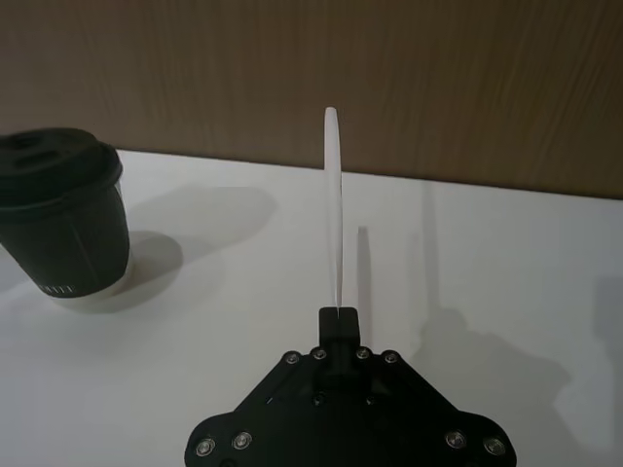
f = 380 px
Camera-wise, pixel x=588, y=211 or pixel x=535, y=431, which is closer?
Pixel x=535, y=431.
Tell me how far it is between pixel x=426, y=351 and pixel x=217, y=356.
12.1 centimetres.
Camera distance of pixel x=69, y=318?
22.9 centimetres.
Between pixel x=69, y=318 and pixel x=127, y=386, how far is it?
6.3 centimetres.
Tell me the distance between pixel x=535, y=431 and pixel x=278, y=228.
20.2 centimetres.
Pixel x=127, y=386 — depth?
20.2 centimetres.
